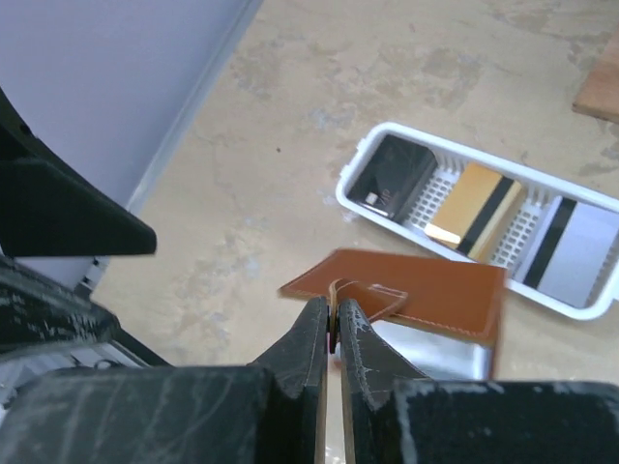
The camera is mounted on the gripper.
**the point at (282, 159) or the point at (512, 130) nearer to camera**
the point at (512, 130)

**Report the depth value at the point at (472, 161). Measure in inches.**
15.8 inches

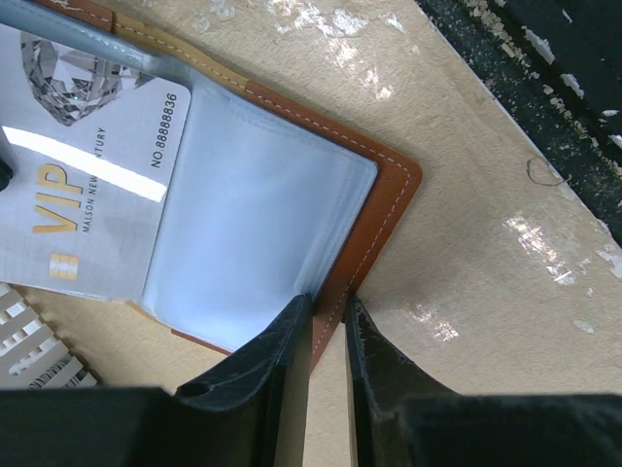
**Report the depth value at the point at (216, 291). Measure in inches.**
6.0 inches

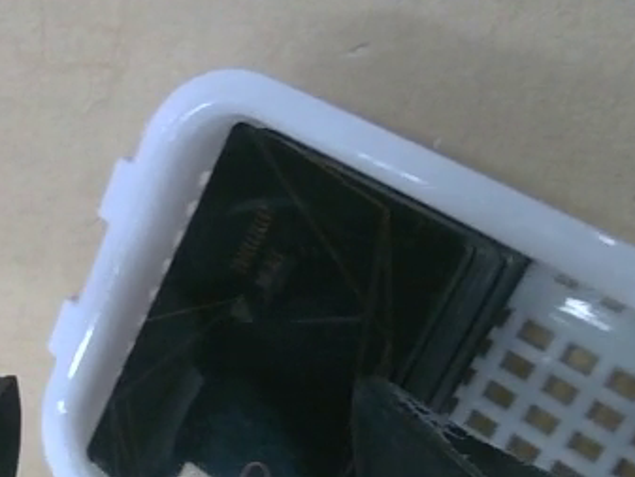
**Report the depth value at the point at (14, 4). Measure in inches.**
9.1 inches

